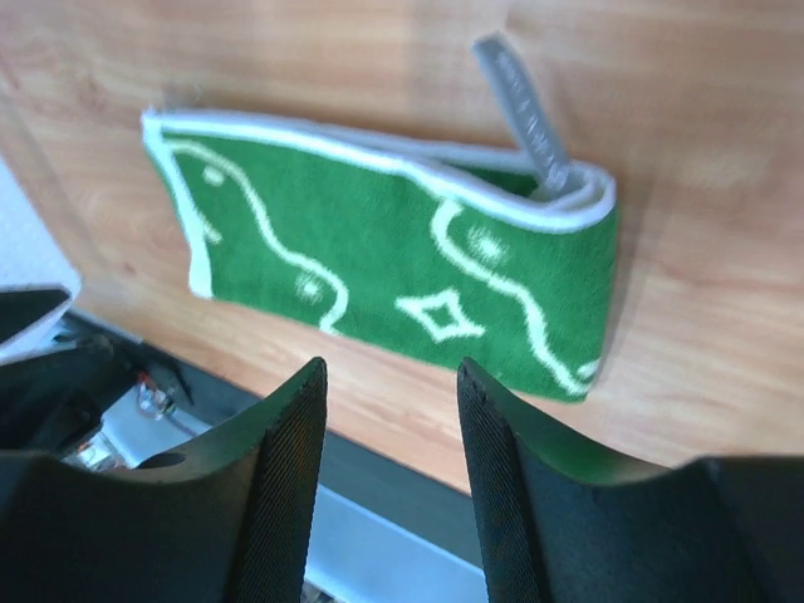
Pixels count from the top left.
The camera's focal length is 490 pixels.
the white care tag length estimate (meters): 0.059
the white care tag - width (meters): 0.012
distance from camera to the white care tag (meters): 0.162
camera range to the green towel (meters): 0.220
